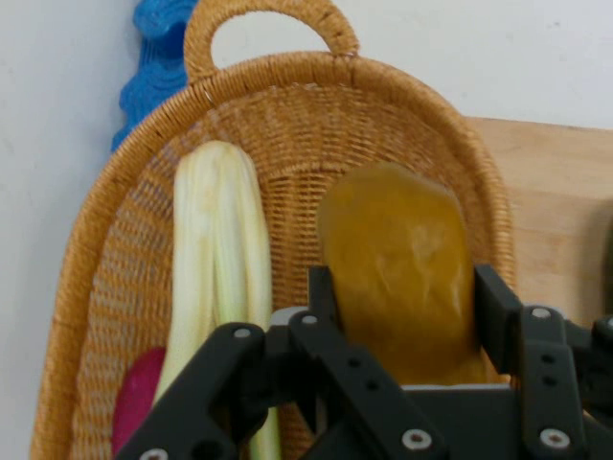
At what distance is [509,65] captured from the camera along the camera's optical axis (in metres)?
0.400

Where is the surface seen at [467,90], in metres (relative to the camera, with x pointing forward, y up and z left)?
(0.404, 0.096, -0.111)

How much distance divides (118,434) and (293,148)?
216mm

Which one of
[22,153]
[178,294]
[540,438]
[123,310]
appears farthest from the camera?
[22,153]

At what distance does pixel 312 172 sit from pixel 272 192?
32mm

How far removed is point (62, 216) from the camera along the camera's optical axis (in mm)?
528

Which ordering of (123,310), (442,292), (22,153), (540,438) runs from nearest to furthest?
(540,438) < (442,292) < (123,310) < (22,153)

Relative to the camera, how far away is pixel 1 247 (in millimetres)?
475

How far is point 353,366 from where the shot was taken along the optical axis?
0.119 m

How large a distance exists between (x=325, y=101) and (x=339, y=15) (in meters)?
0.064

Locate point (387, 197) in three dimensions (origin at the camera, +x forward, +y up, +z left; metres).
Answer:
(0.186, 0.010, -0.026)

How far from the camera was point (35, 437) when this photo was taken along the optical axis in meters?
0.340

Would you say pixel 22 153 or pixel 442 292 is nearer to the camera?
pixel 442 292

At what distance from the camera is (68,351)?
35.9cm

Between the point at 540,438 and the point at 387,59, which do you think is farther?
the point at 387,59

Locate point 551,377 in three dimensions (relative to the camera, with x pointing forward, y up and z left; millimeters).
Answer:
(111, -28, -46)

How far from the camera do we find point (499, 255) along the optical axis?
0.908 feet

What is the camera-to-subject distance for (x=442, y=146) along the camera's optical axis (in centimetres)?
33.3

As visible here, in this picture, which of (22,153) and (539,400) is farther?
(22,153)

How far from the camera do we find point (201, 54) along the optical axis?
1.168 feet

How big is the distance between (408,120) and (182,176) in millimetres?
149

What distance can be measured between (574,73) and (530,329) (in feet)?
0.993

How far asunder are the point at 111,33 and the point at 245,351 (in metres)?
0.581
